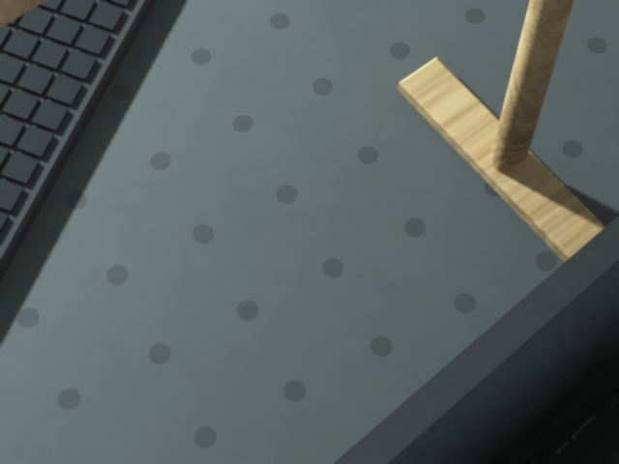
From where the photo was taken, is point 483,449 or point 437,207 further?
point 437,207

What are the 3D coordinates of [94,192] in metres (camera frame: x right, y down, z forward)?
(-0.125, -0.023, 0.830)

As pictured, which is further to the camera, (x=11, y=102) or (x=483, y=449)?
(x=11, y=102)

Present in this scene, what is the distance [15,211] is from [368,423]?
232mm

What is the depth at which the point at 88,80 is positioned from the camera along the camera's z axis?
2.783 feet

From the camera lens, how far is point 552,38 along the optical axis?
27.72 inches

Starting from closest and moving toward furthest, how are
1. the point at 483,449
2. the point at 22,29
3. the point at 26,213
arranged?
the point at 483,449 < the point at 26,213 < the point at 22,29

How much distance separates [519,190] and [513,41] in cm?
11.2

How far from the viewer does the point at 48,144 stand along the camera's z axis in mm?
826

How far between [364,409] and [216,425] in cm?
8.0

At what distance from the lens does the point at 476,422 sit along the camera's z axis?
605 mm

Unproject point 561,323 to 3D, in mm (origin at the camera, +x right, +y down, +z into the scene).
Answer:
(102, 37, 581)

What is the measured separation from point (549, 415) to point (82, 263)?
272 mm

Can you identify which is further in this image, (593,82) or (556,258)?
(593,82)

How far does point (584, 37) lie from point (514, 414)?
313mm

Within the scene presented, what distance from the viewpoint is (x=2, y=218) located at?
80.2 centimetres

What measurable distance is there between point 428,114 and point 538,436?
0.203 meters

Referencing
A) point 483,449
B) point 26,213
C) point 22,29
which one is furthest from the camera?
point 22,29

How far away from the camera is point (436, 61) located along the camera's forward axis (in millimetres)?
860

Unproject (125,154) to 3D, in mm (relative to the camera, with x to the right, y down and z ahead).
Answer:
(-108, -46, 842)

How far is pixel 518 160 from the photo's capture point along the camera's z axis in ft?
2.667

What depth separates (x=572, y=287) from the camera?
56.4cm

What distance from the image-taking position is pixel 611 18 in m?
0.891
